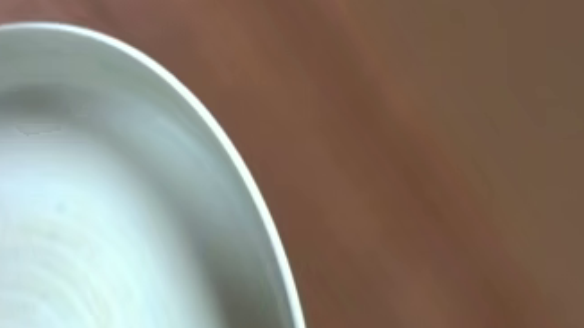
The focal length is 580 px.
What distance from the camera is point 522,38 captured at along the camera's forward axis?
0.463 m

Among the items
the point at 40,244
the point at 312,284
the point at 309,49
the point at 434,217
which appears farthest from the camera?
the point at 434,217

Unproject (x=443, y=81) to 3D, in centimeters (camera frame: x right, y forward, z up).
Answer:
(13.7, 52.3, 7.4)

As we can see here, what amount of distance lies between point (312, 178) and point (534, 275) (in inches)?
11.49

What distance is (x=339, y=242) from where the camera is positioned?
440 mm

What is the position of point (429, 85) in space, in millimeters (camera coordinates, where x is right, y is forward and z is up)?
(127, 533, 72)

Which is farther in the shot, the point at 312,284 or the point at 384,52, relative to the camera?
the point at 384,52

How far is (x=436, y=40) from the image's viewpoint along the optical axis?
506 mm

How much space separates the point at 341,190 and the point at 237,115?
0.105 metres

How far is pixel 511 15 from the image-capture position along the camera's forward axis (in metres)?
0.458

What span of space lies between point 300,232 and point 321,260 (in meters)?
0.027

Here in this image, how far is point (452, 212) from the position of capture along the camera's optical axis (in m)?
0.551

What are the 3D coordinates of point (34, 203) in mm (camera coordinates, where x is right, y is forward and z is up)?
(-62, 143, -10)

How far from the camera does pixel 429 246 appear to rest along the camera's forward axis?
0.512 m

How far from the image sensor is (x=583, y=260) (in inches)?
21.40

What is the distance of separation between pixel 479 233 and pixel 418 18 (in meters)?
0.221

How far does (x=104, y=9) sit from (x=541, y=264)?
465 mm

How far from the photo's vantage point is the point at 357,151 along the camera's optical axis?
48.4 centimetres

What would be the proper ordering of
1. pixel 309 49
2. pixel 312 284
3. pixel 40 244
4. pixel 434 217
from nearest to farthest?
pixel 40 244 → pixel 312 284 → pixel 309 49 → pixel 434 217

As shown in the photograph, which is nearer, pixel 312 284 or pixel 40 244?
pixel 40 244

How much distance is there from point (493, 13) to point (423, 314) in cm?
25.3

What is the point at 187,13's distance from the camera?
40.5 cm
